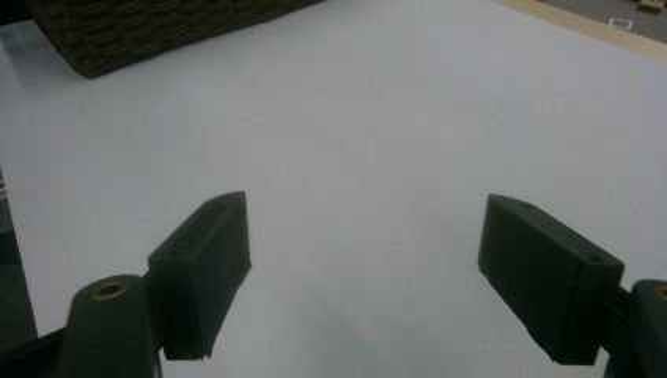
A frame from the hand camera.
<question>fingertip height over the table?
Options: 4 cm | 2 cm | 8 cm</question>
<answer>8 cm</answer>
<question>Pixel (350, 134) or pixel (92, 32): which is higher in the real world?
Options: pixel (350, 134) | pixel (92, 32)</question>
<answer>pixel (92, 32)</answer>
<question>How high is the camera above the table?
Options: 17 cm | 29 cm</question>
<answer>17 cm</answer>
